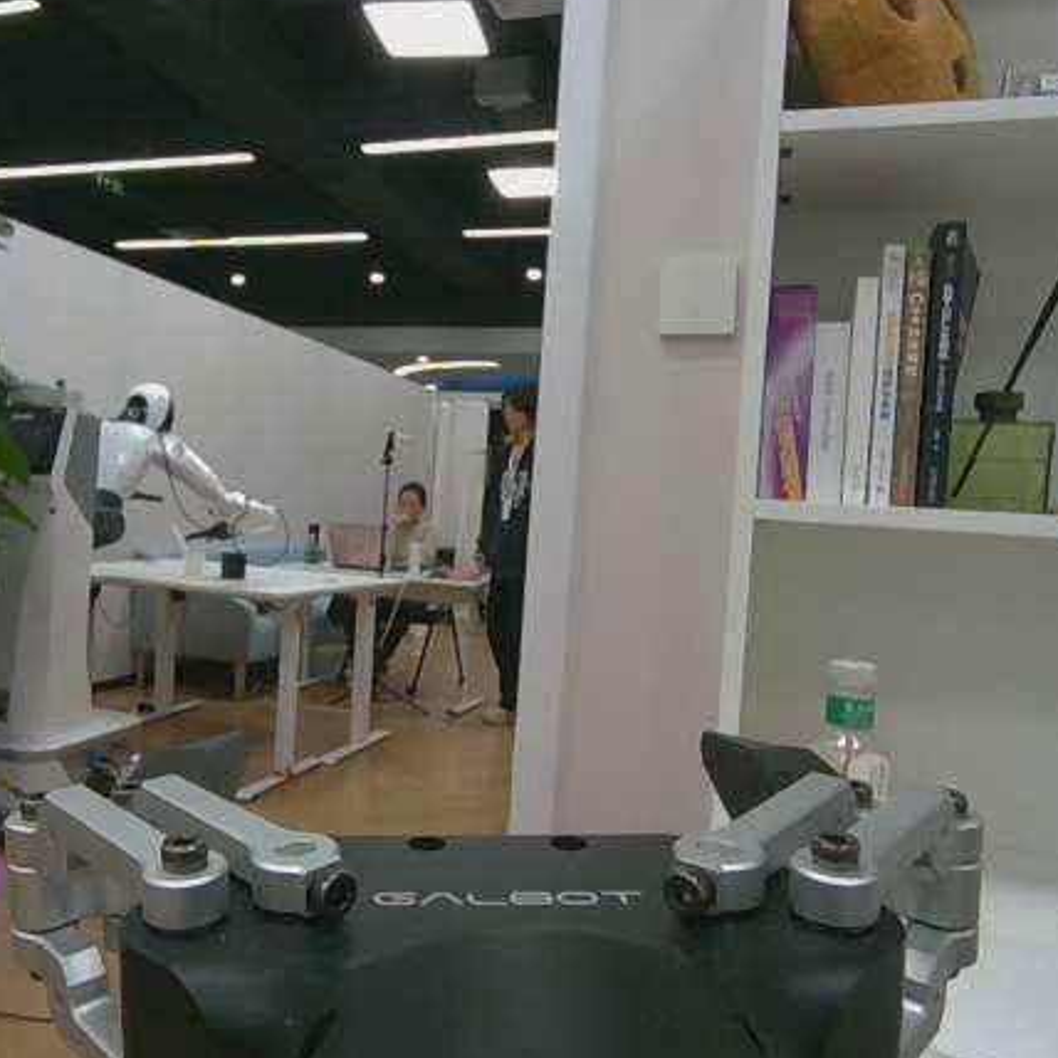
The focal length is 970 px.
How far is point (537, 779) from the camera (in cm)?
118.0
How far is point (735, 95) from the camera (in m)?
1.114
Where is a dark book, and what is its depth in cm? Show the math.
Location: (952, 297)
Opposite edges: (940, 504), (958, 223)
Span in the image = sqrt((958 - 940)**2 + (504 - 223)**2) = 282 px
Actual span ~ 25.0 cm
Distance from the camera = focal length * actual span / span in the image = 970 * 25.0 / 282 = 86.0 cm
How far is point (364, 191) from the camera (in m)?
7.093
